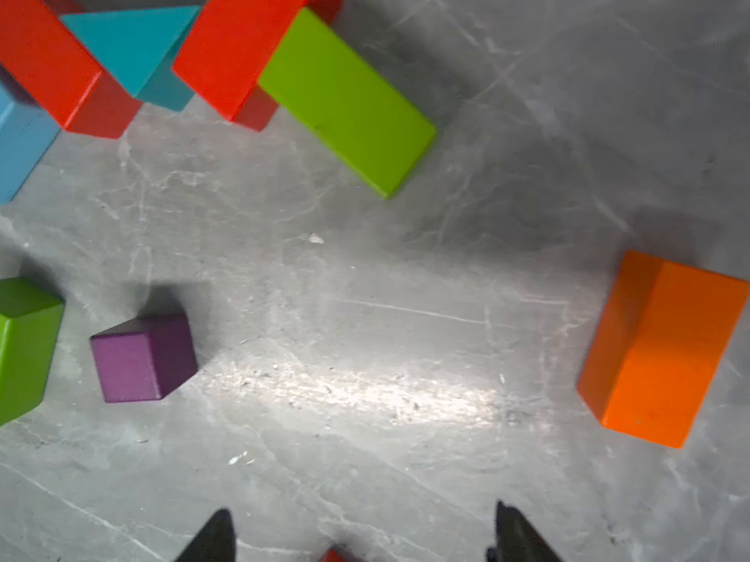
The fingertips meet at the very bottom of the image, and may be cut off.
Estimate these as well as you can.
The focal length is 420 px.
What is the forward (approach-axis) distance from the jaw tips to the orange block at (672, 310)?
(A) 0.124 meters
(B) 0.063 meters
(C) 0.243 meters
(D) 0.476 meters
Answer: B
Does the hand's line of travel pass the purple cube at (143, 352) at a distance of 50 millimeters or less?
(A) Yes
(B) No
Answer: B
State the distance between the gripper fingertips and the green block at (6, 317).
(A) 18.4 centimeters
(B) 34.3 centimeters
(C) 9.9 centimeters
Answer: A
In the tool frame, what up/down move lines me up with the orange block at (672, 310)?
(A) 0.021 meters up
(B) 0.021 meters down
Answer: A
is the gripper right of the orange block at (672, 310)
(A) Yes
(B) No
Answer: B
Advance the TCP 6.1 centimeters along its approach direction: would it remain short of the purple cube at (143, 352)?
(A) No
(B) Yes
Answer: B
